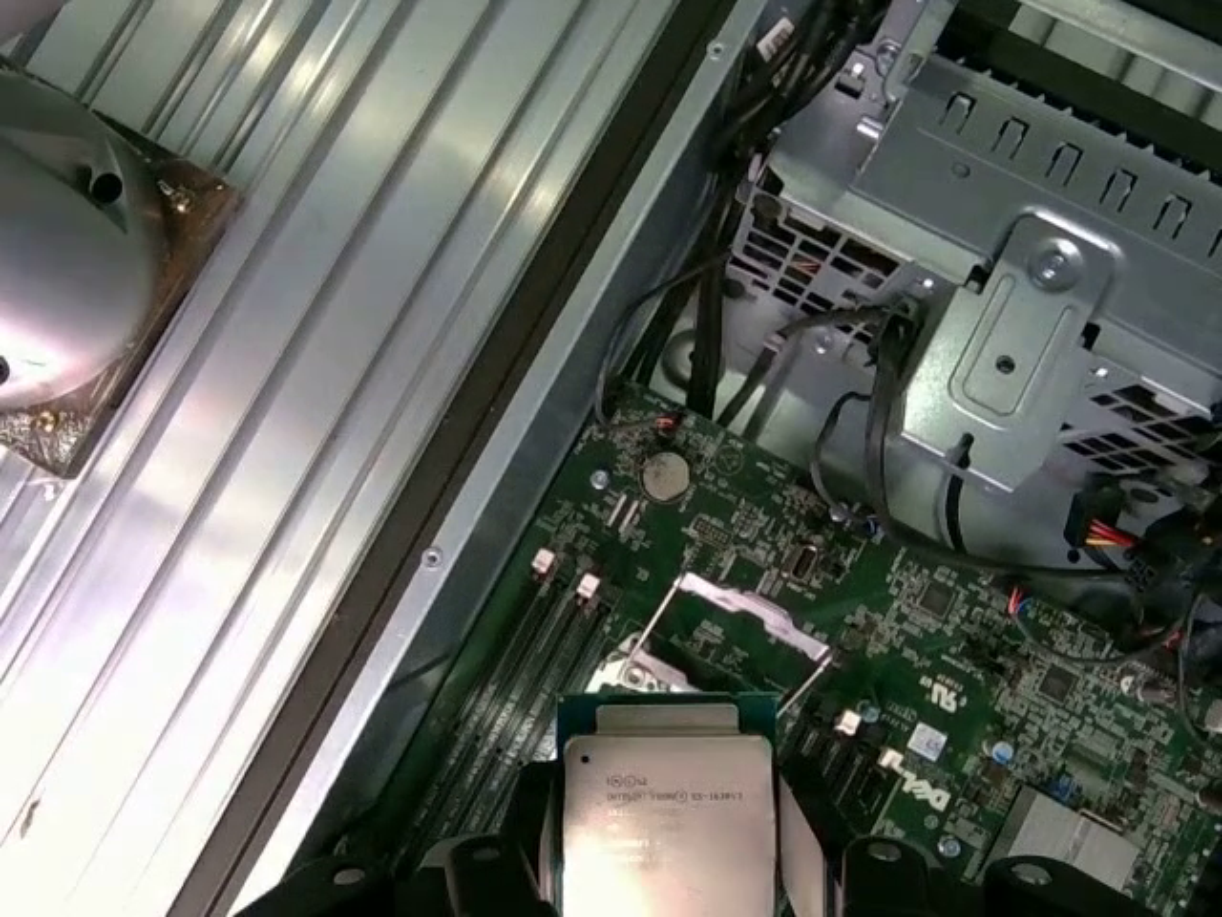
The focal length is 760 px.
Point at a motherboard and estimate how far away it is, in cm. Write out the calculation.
Pixel: (974, 746)
Edges: (477, 622), (1152, 670)
Apparent size = sqrt((1152 - 477)**2 + (670 - 622)**2) = 677 px
Actual size ~ 27.5 cm
Distance = focal length * actual size / apparent size = 760 * 27.5 / 677 = 30.9 cm
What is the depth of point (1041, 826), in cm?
29.3
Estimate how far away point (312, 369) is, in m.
0.358
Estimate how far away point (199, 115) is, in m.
0.368
